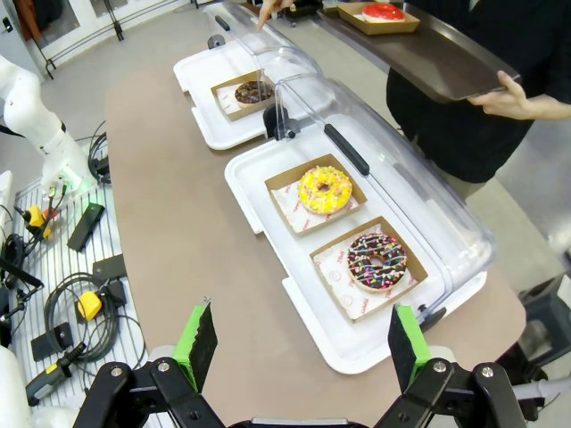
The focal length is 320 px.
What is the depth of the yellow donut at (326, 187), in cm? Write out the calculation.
True size ≈ 9.2 cm
Edge pixels: (299, 190), (351, 190)
Apparent size = 351 - 299 = 52 px
Distance from the camera = focal length × true size / apparent size = 320 × 9.2 / 52 = 56.6 cm
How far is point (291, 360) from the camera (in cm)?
45.3
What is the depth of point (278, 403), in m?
0.421
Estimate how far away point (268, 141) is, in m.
0.679
